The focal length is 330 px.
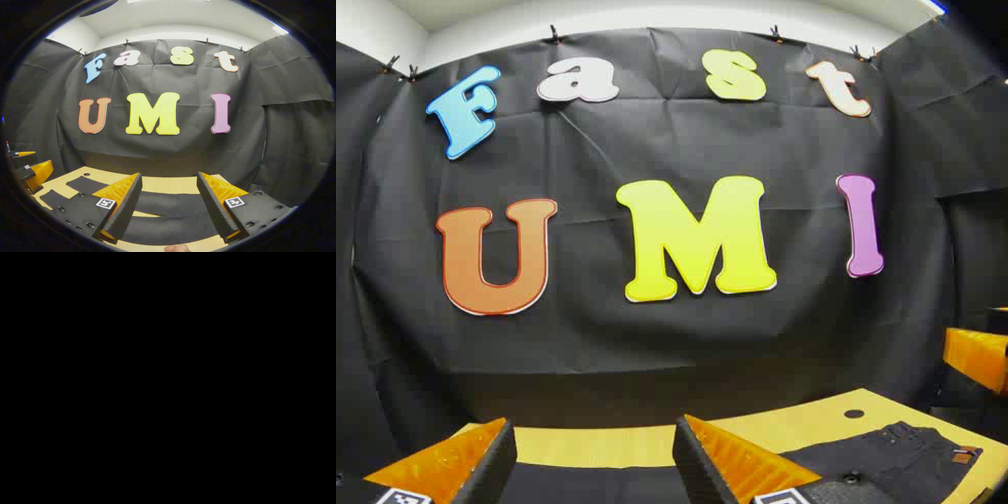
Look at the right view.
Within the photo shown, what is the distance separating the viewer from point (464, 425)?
61.5 centimetres

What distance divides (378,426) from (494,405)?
36.5 cm

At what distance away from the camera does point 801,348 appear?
0.729m

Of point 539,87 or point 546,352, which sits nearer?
point 546,352

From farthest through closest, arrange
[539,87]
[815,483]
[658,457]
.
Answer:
[539,87] > [658,457] > [815,483]

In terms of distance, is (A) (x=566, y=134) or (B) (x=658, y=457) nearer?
(B) (x=658, y=457)

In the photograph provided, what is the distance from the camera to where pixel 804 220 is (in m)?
0.766

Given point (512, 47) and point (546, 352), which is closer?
point (546, 352)

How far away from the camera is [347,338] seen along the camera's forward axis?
1.610ft

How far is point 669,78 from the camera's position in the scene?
841mm

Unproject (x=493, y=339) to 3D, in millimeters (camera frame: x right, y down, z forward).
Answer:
(-395, 218, 629)

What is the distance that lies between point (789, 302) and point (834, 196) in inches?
12.98

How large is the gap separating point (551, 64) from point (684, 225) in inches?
28.83

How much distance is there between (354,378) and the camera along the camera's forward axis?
467 millimetres

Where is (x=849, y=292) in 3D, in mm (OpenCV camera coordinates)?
(460, 98, 749)

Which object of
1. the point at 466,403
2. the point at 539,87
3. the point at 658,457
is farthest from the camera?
the point at 539,87

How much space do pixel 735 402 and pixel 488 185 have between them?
0.865 m

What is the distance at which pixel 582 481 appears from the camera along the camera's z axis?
39.8 centimetres

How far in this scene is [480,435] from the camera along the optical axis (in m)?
0.099

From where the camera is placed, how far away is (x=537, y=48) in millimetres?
860

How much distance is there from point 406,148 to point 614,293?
81.8cm

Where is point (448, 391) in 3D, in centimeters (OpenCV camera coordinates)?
(-54.3, 38.8, 60.2)

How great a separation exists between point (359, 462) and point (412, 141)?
3.532 ft
